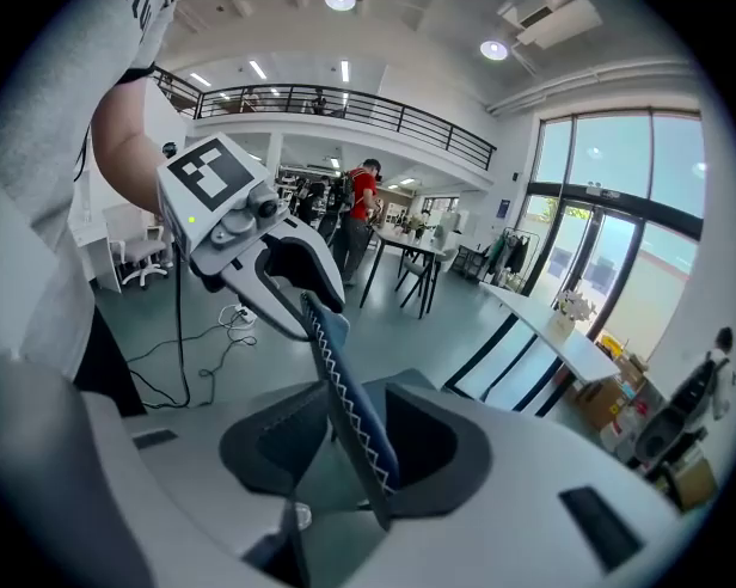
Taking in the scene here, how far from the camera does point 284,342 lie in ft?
3.797

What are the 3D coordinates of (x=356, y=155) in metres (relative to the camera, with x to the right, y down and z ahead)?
(-0.268, -3.589, 4.009)

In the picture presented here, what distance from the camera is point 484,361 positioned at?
1.502 meters

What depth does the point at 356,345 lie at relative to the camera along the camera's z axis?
1354 millimetres

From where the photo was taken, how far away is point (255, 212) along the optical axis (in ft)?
0.416

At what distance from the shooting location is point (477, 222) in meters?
4.105

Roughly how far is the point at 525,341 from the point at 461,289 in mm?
1493

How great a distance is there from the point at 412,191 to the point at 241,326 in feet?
18.470

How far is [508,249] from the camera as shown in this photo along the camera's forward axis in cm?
307.5

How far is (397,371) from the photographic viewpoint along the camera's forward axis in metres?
1.225

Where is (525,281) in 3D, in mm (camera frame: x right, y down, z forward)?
(3248, -272, 3056)

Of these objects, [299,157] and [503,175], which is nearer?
[503,175]

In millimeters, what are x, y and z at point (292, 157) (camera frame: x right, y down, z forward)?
(-2072, -3827, 4066)

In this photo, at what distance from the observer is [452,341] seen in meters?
1.702

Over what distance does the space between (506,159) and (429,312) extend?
14.360ft

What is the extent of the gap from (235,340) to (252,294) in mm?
1240

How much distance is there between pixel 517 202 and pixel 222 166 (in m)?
4.837

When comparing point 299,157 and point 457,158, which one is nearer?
point 457,158

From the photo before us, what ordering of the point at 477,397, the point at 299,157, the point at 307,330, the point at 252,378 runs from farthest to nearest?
the point at 299,157, the point at 477,397, the point at 252,378, the point at 307,330

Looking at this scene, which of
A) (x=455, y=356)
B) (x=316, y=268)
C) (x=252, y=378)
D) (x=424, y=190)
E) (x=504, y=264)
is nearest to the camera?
(x=316, y=268)

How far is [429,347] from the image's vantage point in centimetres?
154.5

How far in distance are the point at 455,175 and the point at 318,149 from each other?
349.4 centimetres

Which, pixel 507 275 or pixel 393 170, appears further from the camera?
pixel 393 170
